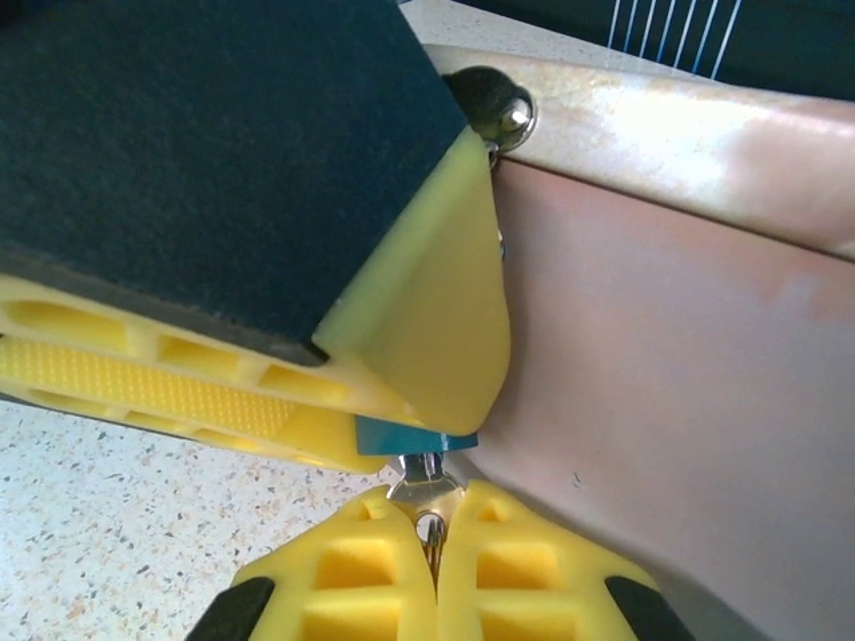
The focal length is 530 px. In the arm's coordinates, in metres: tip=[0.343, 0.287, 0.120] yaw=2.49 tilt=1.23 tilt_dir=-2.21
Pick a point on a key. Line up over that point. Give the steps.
Key: at (425, 484)
Spot straight below the gripper: (437, 519)
Gap right in the picture ≈ -0.001 m
Gap up in the picture ≈ 0.003 m
Picture right, in the arm's axes = (cos(yaw), sin(yaw)) = (cos(2.49), sin(2.49)) = (-0.795, 0.606)
Picture up, in the arm's axes = (-sin(yaw), cos(yaw)) = (-0.606, -0.795)
Move = gap right * picture right + gap up * picture up = -0.001 * (-0.795, 0.606) + 0.003 * (-0.606, -0.795) = (-0.001, -0.003) m
Target = tip + move = (0.343, 0.287) + (-0.001, -0.003) = (0.342, 0.284) m
Length of the move = sqrt((-0.001)^2 + (-0.003)^2) = 0.003 m
Lined up before the move (within 0.02 m)? 0.003 < 0.02, so yes
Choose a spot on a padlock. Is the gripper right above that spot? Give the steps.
Padlock: at (401, 437)
Spot straight below the gripper: (437, 519)
Gap right in the picture ≈ -0.004 m
Gap up in the picture ≈ 0.006 m
Picture right, in the arm's axes = (cos(yaw), sin(yaw)) = (cos(2.49), sin(2.49)) = (-0.795, 0.606)
Picture up, in the arm's axes = (-sin(yaw), cos(yaw)) = (-0.606, -0.795)
Move = gap right * picture right + gap up * picture up = -0.004 * (-0.795, 0.606) + 0.006 * (-0.606, -0.795) = (0.000, -0.007) m
Target = tip + move = (0.343, 0.287) + (0.000, -0.007) = (0.343, 0.280) m
Length of the move = sqrt(0.000^2 + (-0.007)^2) = 0.007 m
Lined up (within 0.02 m)? 0.007 < 0.02, so yes
